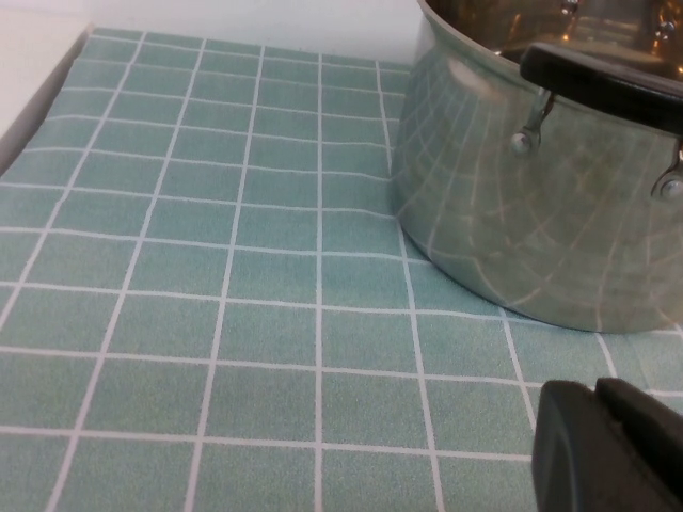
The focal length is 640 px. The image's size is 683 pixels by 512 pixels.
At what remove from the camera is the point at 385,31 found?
0.589 metres

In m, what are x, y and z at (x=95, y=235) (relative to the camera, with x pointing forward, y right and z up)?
(0.383, -0.143, 0.017)

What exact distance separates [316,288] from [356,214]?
78 mm

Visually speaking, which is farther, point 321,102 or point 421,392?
point 321,102

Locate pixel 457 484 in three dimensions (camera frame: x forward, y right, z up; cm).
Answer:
(28.5, 5.3, -9.7)

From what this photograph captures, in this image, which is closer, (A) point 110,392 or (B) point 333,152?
(A) point 110,392

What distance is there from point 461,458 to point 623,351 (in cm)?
12.7

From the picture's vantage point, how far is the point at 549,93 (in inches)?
10.65

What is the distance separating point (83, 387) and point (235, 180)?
18.7 centimetres

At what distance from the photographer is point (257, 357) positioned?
12.81 inches

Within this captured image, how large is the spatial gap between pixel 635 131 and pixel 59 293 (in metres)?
0.288

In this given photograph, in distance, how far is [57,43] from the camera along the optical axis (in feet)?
1.844

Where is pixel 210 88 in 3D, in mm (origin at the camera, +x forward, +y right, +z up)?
(537, -105, 147)

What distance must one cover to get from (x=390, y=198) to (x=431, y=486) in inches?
8.48

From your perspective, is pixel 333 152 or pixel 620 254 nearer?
pixel 620 254

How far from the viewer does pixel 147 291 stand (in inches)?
13.84

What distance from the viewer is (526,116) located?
28.6cm

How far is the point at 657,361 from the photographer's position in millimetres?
358

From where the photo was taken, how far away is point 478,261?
35.8cm

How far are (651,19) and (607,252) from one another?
23.0 cm

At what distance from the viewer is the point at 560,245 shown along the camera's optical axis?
320 mm
